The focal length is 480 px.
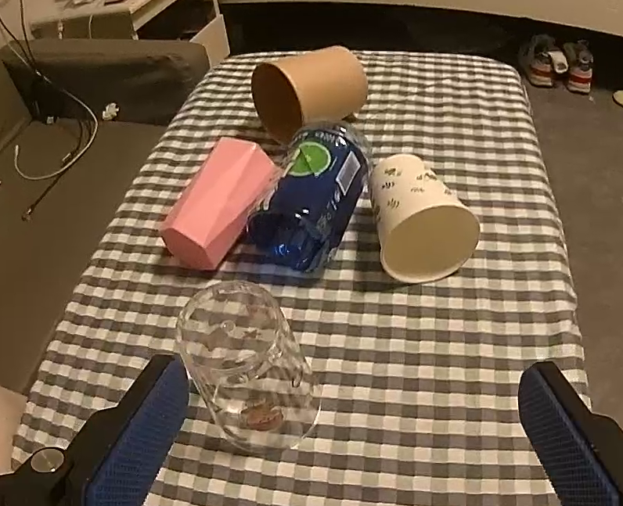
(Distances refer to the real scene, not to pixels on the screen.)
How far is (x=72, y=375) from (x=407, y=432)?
24.4 centimetres

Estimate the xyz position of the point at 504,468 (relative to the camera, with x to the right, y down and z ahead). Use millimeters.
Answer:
(112, 130, 251)

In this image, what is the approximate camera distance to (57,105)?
96.4 cm

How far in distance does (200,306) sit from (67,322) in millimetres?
189

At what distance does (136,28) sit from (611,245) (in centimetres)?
126.6

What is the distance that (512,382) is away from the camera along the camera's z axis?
0.943 ft

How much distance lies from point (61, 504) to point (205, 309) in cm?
17.5

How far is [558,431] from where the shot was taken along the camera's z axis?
8.6 cm

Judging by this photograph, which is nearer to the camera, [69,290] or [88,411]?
[88,411]

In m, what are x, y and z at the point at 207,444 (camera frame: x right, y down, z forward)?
(-0.068, 0.122, 0.286)

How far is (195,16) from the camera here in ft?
4.49

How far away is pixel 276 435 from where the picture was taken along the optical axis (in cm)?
26.4

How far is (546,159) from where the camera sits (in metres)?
1.17

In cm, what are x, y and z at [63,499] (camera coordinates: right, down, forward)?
(-4.4, 4.3, 6.8)

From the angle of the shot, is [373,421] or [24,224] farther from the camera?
[24,224]

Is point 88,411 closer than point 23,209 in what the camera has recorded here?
Yes

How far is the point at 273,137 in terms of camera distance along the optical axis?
1.568ft

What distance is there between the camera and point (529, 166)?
414mm

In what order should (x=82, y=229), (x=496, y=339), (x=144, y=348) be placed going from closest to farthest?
(x=496, y=339) < (x=144, y=348) < (x=82, y=229)

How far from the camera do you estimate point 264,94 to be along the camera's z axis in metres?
0.47

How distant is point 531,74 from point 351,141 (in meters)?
1.33

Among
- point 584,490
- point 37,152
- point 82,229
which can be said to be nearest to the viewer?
point 584,490

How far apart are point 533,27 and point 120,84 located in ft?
4.56
